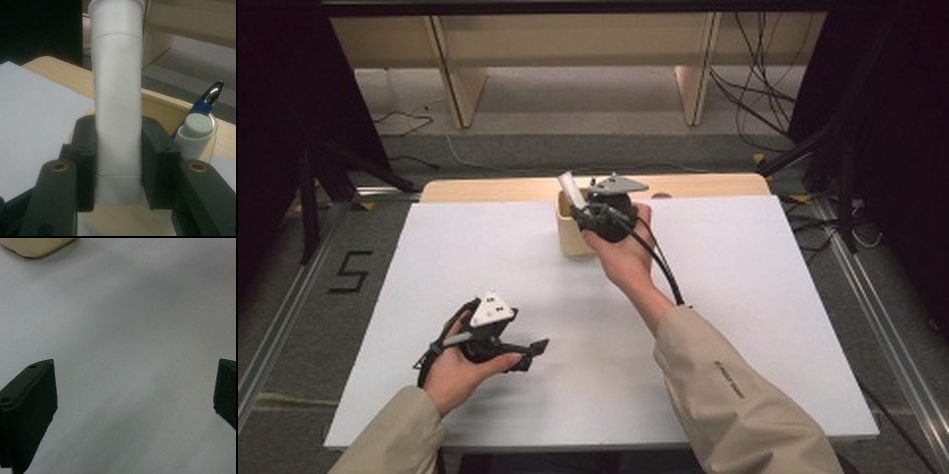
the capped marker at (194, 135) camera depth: 8.8 cm
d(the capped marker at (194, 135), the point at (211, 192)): 3.2 cm
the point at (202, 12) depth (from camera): 134.0 cm
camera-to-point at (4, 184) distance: 22.5 cm
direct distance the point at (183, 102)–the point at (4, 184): 20.3 cm
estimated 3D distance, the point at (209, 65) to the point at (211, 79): 22.7 cm
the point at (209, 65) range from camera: 194.1 cm
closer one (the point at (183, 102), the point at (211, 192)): the point at (211, 192)
